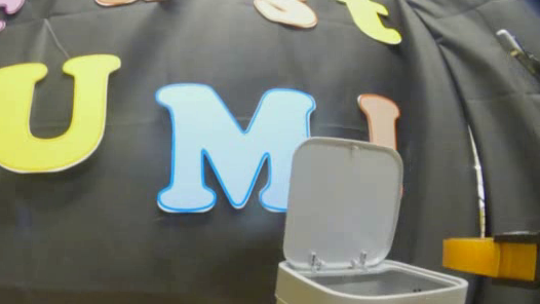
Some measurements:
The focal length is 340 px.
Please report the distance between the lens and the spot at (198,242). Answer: 26.3 in or so.
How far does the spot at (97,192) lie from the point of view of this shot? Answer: The depth is 24.2 in.
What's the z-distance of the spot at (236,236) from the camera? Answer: 27.6 in or so.
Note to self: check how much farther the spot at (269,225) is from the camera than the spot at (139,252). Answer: About 4.7 in further away.
